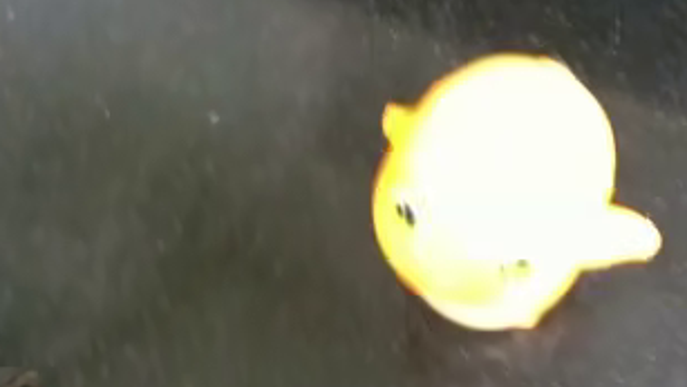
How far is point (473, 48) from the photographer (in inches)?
13.56

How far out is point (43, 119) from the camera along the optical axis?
359mm

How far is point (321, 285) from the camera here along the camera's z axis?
1.001ft

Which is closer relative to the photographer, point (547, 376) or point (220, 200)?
point (547, 376)

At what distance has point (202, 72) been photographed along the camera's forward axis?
358 millimetres

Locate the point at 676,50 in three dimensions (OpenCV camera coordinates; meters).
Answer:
(0.152, -0.065, 0.330)

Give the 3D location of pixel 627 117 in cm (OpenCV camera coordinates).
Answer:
(12.6, -3.4, 32.0)

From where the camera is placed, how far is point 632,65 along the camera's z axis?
0.330 meters

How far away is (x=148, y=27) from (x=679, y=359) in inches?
11.41

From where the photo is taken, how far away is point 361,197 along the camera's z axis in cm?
31.9

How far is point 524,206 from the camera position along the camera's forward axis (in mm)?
206

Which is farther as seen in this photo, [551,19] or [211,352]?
[551,19]

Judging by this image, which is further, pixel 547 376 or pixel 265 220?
pixel 265 220

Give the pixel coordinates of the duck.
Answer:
[506,220]

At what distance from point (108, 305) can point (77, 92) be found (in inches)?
4.52

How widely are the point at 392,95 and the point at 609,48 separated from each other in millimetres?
103

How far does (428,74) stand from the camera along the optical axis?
13.44 inches
